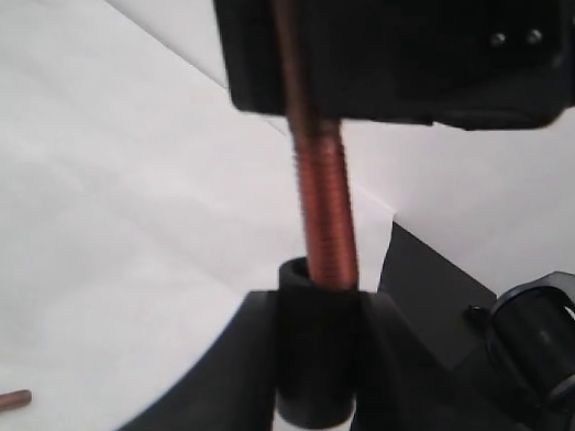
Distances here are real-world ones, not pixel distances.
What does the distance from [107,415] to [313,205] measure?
301 millimetres

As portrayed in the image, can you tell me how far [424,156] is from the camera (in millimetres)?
703

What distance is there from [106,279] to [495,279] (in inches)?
21.05

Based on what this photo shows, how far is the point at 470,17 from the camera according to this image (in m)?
0.100

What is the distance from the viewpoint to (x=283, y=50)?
0.091 metres

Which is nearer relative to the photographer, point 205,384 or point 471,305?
point 205,384

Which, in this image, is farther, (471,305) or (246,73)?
(471,305)

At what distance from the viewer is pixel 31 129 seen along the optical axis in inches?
19.77

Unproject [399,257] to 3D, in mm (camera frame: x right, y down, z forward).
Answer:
(142, 54, 687)

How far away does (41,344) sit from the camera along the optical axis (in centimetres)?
36.1

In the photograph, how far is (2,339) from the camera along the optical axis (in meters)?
0.352

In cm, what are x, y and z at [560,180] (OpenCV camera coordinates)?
(33.5, -4.3, 65.5)

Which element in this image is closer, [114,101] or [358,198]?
[114,101]

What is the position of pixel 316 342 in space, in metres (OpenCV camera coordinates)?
(0.006, 0.025, 0.106)

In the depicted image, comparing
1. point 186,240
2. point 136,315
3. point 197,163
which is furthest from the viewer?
point 197,163

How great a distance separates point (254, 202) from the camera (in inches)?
23.61

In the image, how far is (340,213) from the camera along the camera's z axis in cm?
10.2

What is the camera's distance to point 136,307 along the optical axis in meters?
0.420

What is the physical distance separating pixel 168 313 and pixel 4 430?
13.8 centimetres

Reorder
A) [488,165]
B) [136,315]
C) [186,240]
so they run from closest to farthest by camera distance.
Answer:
[136,315] < [186,240] < [488,165]

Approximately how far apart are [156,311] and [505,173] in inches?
18.41

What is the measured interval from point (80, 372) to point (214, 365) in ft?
1.018

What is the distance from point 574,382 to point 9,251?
16.25 inches
